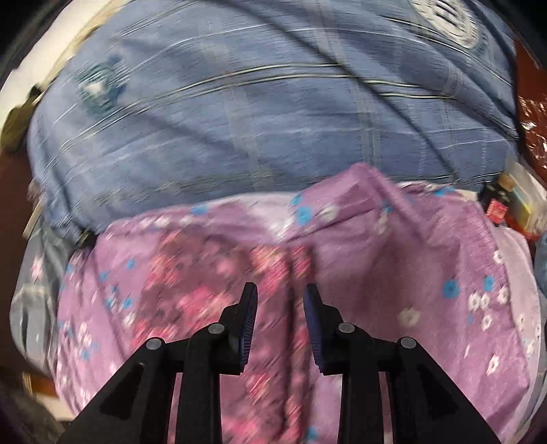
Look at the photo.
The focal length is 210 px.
please estimate depth for the surface at (223, 99) Its depth is about 22 cm.
Which of the surface at (443, 174) or the surface at (339, 83) is the shorter distance from the camera? Looks like the surface at (339, 83).
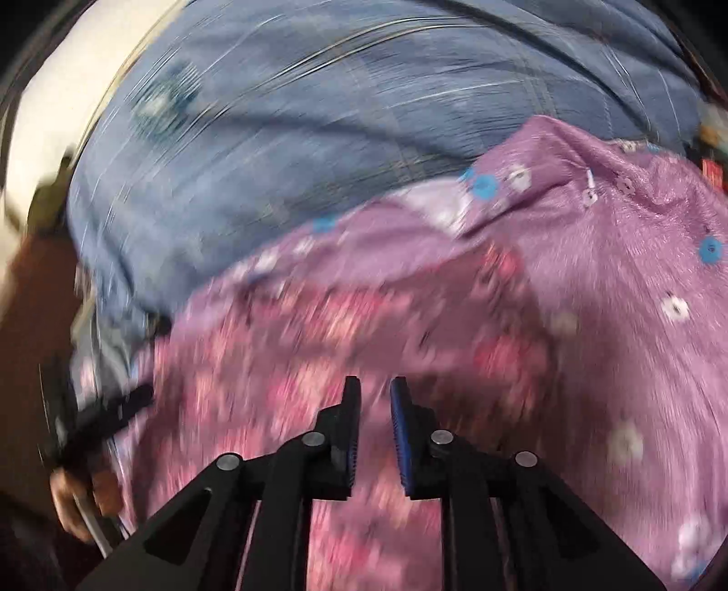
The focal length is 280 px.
please estimate depth for the surface at (432, 267) Its depth is about 19 cm.
Which of the surface at (175, 330) or the surface at (447, 414) is the shorter distance from the camera? Looks like the surface at (447, 414).
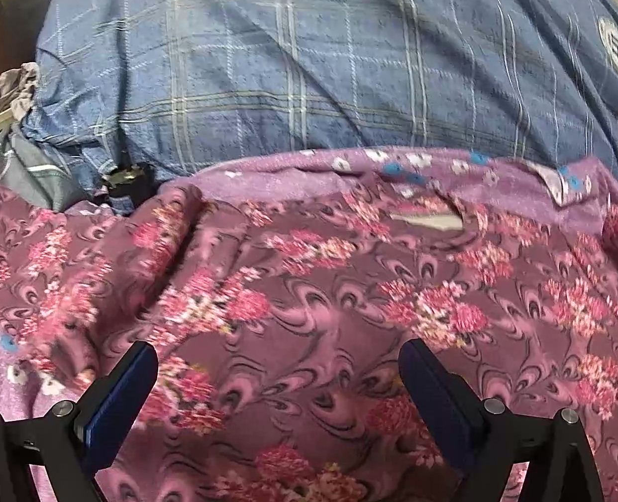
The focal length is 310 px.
please estimate depth for the surface at (131, 87) Its depth is about 29 cm.
Which of the surface at (387, 360) or the surface at (153, 9) is the shorter distance from the camera? Looks like the surface at (387, 360).
